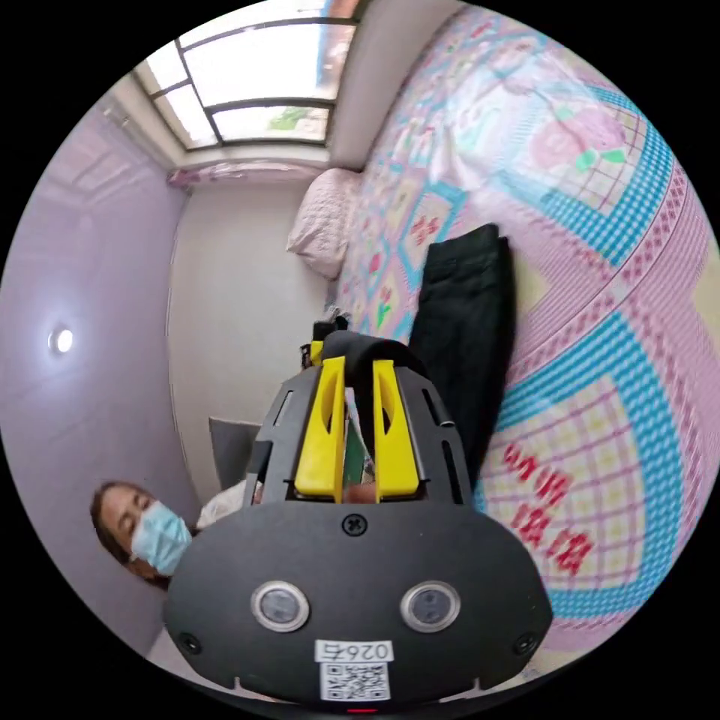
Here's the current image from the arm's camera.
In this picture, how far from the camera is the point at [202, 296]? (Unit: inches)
~76.4 in.
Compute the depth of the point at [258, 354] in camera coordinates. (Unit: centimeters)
~232.3 cm.
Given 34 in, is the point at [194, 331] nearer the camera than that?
No.
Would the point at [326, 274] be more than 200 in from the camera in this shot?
No.
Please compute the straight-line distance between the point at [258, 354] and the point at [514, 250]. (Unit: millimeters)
~2529 mm.
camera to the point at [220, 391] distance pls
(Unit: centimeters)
~233.6 cm.
